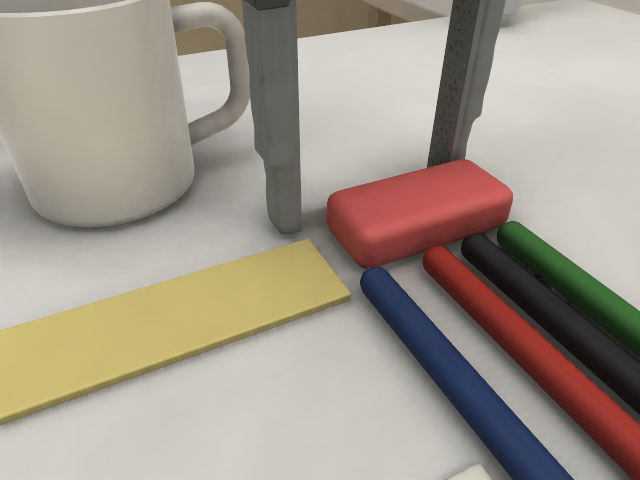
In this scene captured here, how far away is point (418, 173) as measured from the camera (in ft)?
0.772

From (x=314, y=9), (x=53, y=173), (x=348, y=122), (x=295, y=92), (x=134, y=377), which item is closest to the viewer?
(x=134, y=377)

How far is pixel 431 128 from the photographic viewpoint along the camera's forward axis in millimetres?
322

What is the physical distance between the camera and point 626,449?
5.55 inches

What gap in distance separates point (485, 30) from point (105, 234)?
191mm

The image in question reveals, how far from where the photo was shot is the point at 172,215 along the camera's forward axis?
24.7cm

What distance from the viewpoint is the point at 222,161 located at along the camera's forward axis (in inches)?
11.36

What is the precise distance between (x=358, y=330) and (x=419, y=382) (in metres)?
0.030

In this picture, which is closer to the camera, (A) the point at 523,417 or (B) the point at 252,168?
(A) the point at 523,417

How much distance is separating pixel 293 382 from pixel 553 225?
14.9 centimetres

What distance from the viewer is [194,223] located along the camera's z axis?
0.792ft

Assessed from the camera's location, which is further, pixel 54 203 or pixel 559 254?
pixel 54 203

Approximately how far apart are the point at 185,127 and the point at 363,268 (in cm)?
11.3

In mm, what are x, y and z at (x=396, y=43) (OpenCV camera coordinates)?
(69, -178, 460)

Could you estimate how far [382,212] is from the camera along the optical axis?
0.210 metres

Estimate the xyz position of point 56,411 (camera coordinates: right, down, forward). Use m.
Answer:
(-0.084, 0.055, 0.161)

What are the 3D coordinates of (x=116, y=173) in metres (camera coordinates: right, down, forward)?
(-0.089, -0.029, 0.221)

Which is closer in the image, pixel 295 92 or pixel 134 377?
pixel 134 377

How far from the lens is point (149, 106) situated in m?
0.216

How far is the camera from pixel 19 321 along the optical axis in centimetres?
19.2

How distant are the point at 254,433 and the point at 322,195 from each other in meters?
0.135

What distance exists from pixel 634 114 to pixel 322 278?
0.879 ft

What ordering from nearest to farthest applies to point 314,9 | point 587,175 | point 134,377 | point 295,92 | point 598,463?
point 598,463 → point 134,377 → point 295,92 → point 587,175 → point 314,9
